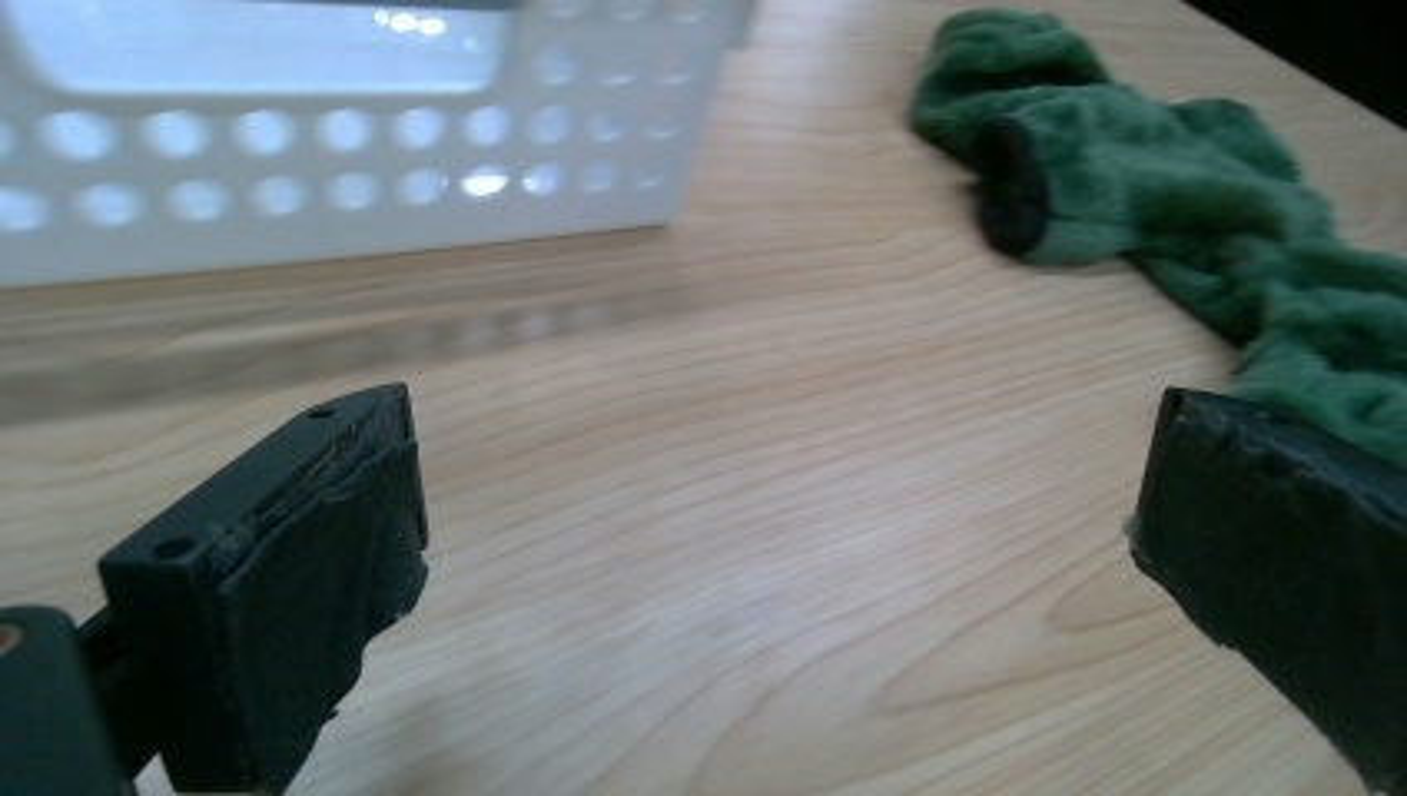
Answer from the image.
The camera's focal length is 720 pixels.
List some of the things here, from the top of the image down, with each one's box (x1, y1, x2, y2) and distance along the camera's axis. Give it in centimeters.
white plastic basket: [0, 0, 753, 285], 13.5 cm
green cloth: [909, 10, 1407, 468], 24.9 cm

